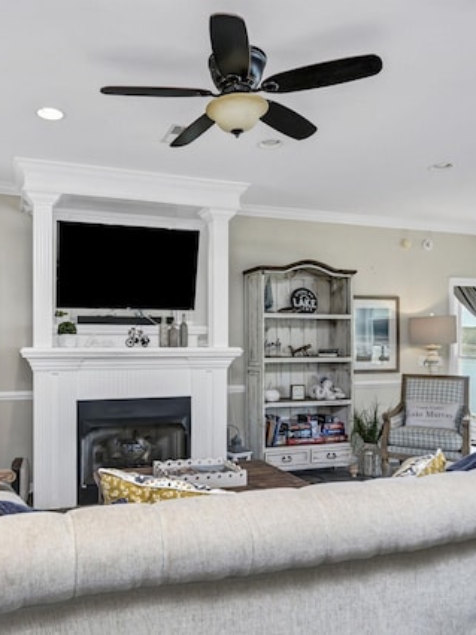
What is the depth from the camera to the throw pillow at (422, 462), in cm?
197.9
